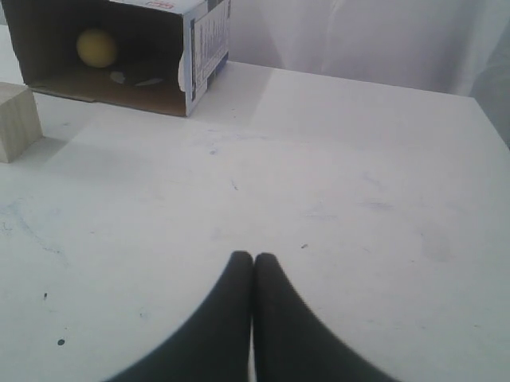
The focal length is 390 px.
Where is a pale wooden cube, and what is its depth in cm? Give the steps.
Pixel: (17, 119)
Edges: (21, 85), (21, 153)
Size in the image = 153 − 85 = 68 px
Real size ≈ 7.4 cm
Distance from the camera = focal length × real size ÷ size in the image = 390 × 7.4 ÷ 68 = 42.4 cm
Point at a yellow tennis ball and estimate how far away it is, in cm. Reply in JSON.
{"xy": [97, 47], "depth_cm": 61.3}
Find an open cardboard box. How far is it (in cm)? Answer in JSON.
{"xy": [203, 40], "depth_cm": 53.3}
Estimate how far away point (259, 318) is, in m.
0.087
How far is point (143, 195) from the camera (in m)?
0.399
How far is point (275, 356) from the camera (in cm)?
6.2
